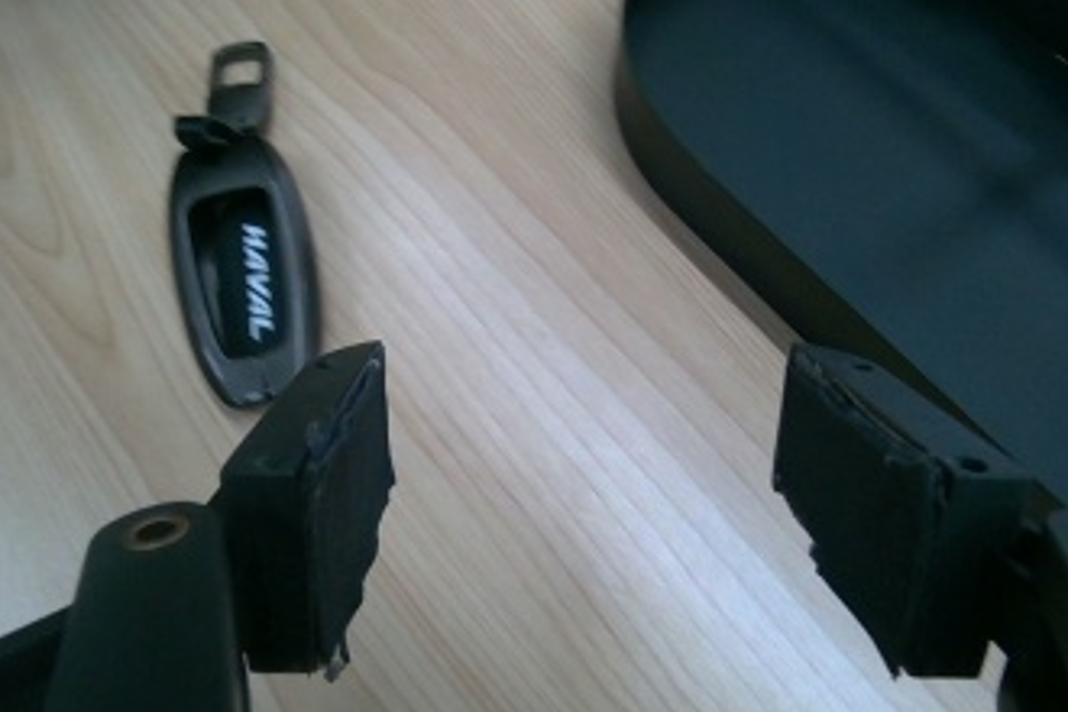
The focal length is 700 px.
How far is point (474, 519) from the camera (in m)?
0.193
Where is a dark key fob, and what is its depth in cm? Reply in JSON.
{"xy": [241, 231], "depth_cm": 21.2}
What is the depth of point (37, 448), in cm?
20.1
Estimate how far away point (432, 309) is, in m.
0.217
